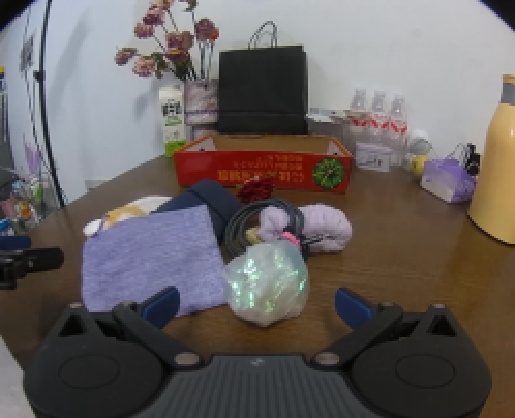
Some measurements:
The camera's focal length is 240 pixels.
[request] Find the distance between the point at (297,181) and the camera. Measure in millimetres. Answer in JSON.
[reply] {"value_mm": 415}
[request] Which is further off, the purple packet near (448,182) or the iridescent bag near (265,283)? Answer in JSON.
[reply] {"value": "purple packet"}
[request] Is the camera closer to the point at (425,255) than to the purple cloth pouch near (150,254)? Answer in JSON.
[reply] {"value": false}
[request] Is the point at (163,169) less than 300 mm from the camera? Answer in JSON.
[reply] {"value": false}
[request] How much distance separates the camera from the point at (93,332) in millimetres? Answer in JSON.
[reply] {"value_mm": 58}
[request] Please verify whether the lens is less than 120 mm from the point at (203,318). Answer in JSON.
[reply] {"value": false}
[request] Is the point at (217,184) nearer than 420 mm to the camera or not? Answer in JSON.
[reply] {"value": true}
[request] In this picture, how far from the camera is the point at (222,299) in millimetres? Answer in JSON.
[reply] {"value_mm": 199}
